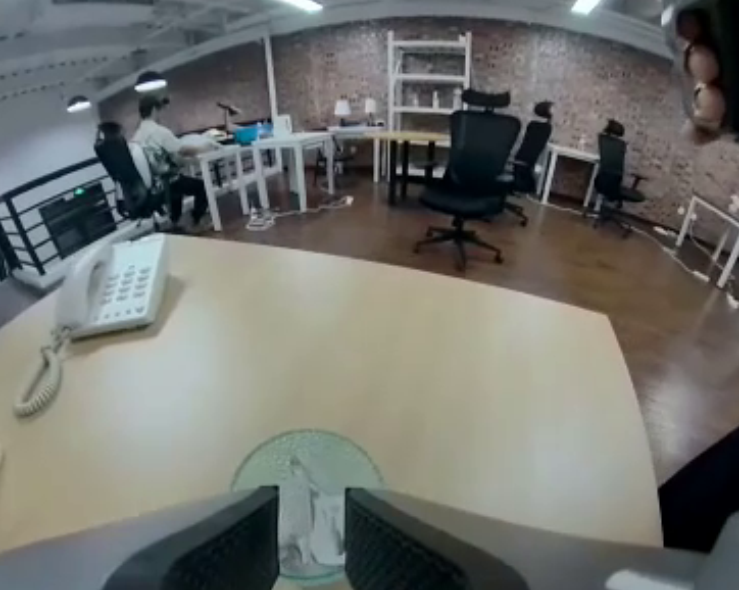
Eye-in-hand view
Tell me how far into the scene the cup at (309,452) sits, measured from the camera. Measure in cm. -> 14.4 centimetres
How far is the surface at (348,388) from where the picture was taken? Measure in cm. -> 30.3 centimetres
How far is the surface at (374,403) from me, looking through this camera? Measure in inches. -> 11.4 inches
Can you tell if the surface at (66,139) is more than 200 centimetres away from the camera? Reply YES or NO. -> YES
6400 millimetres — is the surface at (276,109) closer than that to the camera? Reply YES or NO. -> YES
